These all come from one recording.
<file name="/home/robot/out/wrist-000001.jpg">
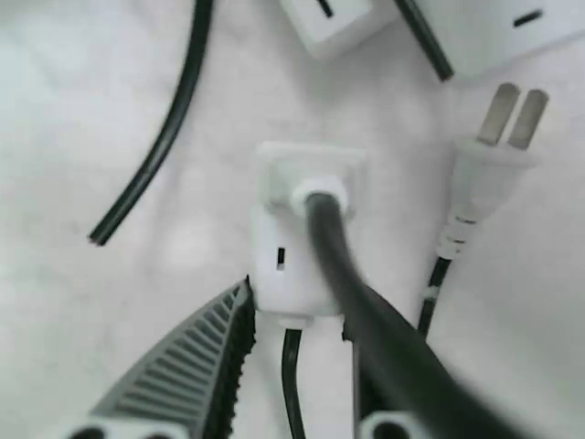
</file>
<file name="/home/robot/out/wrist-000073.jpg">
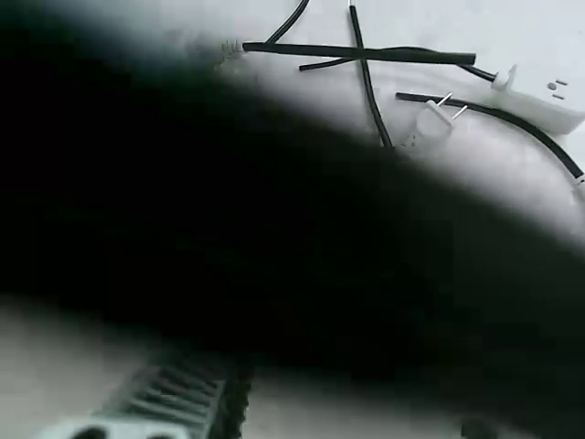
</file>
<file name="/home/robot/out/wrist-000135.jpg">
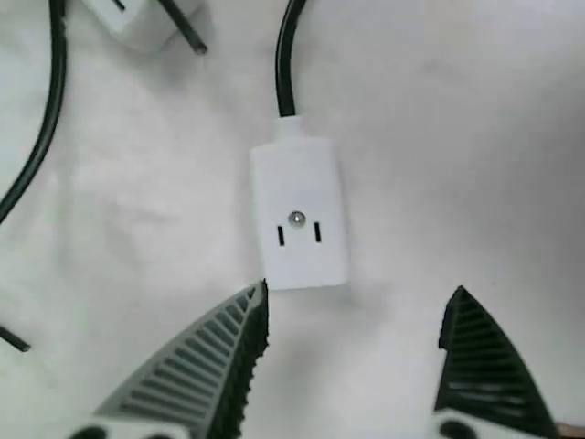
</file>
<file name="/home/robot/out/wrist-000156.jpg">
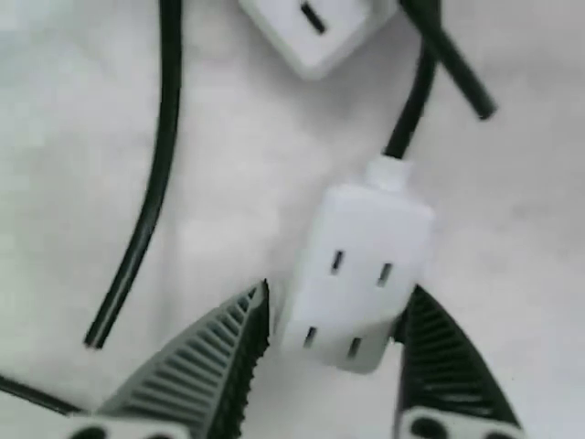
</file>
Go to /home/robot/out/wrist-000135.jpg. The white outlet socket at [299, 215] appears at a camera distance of 147 mm.
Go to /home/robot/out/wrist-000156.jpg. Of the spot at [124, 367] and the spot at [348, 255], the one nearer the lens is the spot at [348, 255].
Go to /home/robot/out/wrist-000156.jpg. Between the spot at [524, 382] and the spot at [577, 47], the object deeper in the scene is the spot at [524, 382].
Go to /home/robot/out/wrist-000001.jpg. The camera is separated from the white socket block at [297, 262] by 105 mm.
